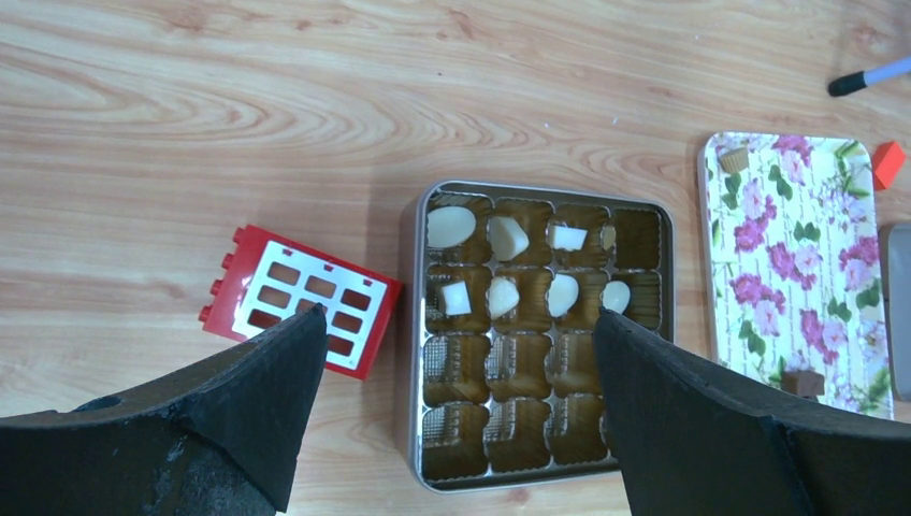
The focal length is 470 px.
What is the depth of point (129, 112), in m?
0.27
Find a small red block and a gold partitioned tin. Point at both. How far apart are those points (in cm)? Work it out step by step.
Small red block: pixel (883, 155), depth ≈ 47.3 cm
Gold partitioned tin: pixel (501, 425), depth ≈ 32.2 cm
Offset across the image ≈ 46.3 cm
Depth offset = 47.3 - 32.2 = 15.1 cm
Total distance = sqrt(offset across the image^2 + depth offset^2) = sqrt(46.3^2 + 15.1^2) = 48.7 cm
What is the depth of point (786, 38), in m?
0.45
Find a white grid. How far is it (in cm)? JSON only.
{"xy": [279, 255], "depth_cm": 26.6}
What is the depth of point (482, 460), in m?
0.29
